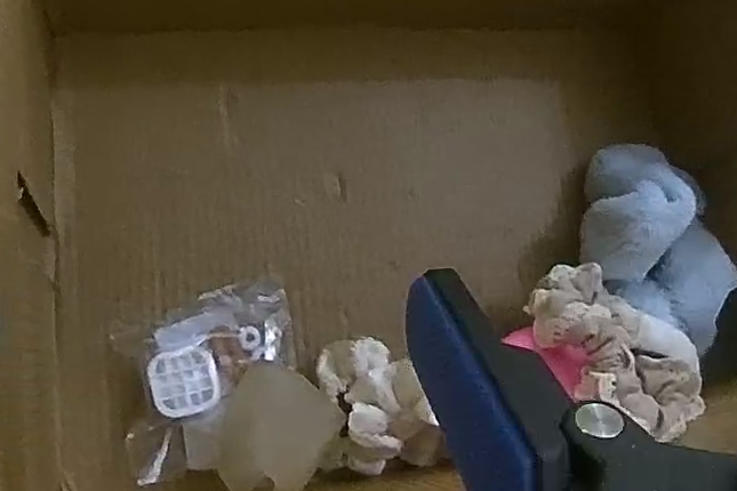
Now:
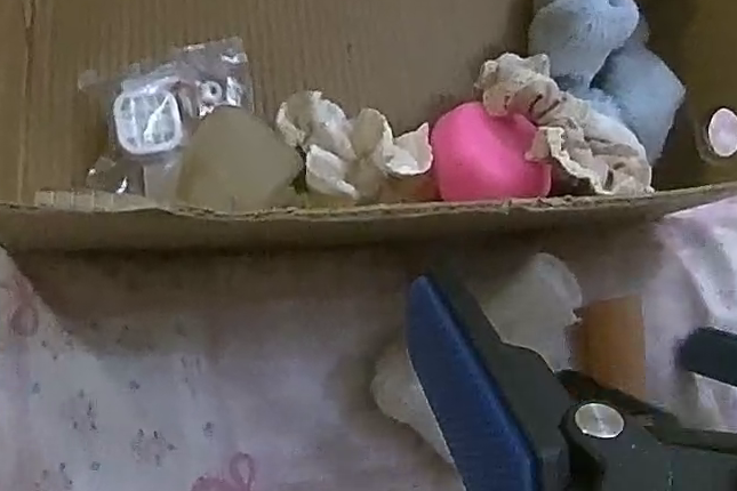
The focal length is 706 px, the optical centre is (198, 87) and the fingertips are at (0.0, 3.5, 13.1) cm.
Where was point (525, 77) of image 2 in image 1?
[576, 312]
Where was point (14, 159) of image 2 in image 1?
[49, 434]
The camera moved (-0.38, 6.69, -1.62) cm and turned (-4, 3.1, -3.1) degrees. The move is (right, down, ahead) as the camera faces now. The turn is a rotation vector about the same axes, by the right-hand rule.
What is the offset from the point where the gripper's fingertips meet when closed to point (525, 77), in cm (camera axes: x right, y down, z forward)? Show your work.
Same point in image 1: (576, 312)
Lens distortion: too large to triangulate
Estimated depth ~ 22.0 cm
Right of the camera ~ 11.0 cm
Down from the camera ~ -0.4 cm
From the fingertips = (right, down, depth) - fingertips = (11.0, -0.4, 22.0) - (0.0, 3.5, 13.1) = (11.0, -3.9, 8.9) cm
Between the fingers? no
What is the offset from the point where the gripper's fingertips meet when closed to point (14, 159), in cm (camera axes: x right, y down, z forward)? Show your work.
Same point in image 1: (49, 434)
Lens distortion: too large to triangulate
Estimated depth ~ 20.8 cm
Right of the camera ~ -5.6 cm
Down from the camera ~ 2.2 cm
From the fingertips = (right, down, depth) - fingertips = (-5.6, 2.2, 20.8) - (0.0, 3.5, 13.1) = (-5.6, -1.3, 7.7) cm
Between the fingers? no
